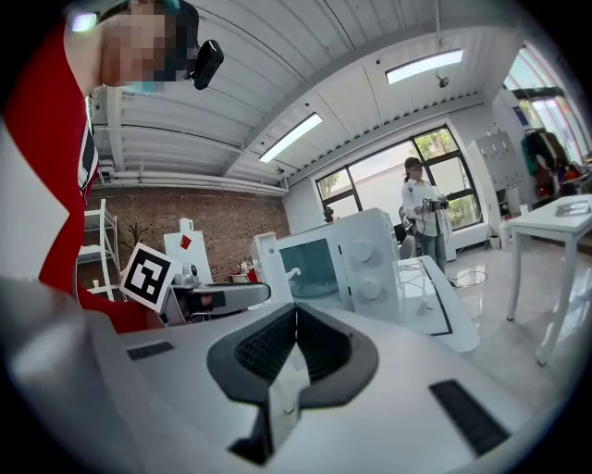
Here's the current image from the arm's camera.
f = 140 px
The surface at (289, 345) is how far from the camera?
0.09 metres
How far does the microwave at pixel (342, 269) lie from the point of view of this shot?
0.27 metres
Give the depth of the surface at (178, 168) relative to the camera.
1.93 metres
